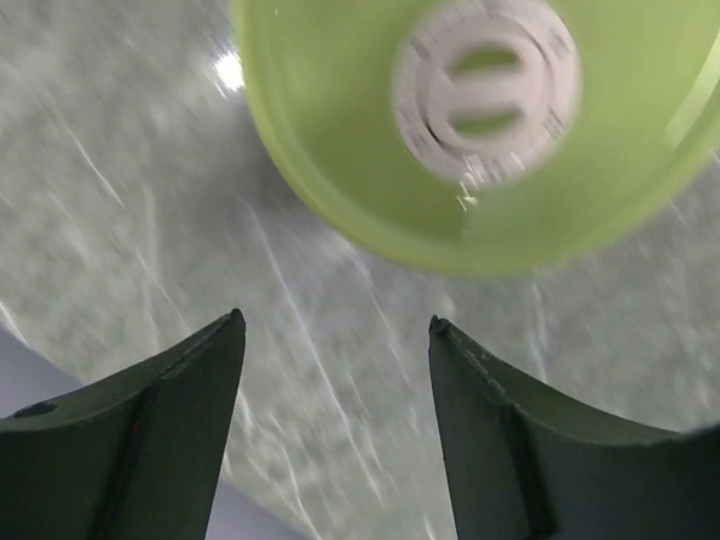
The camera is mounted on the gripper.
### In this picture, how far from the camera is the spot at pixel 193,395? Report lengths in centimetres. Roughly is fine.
Roughly 10 centimetres from the viewpoint.

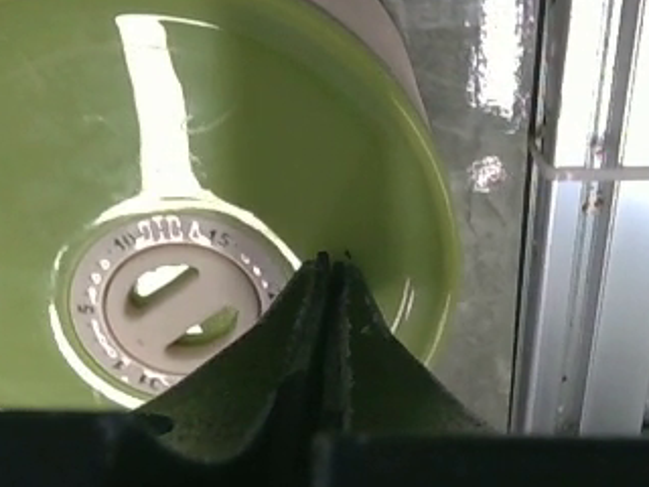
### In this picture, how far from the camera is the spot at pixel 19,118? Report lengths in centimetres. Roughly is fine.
Roughly 14 centimetres from the viewpoint.

